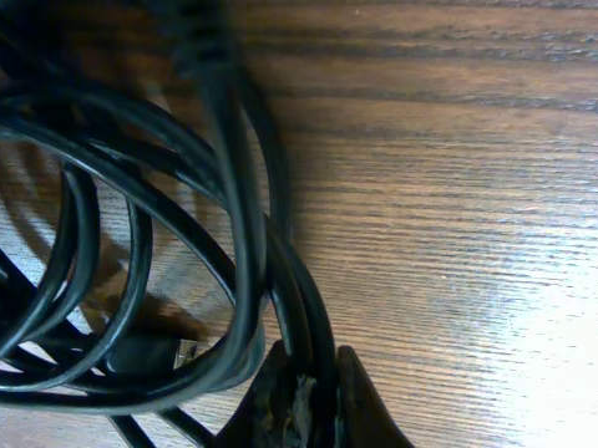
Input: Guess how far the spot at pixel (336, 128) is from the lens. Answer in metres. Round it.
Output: Approx. 0.10 m.
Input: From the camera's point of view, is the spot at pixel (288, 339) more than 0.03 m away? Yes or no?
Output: Yes.
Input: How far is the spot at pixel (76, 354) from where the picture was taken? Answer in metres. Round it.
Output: Approx. 0.13 m.
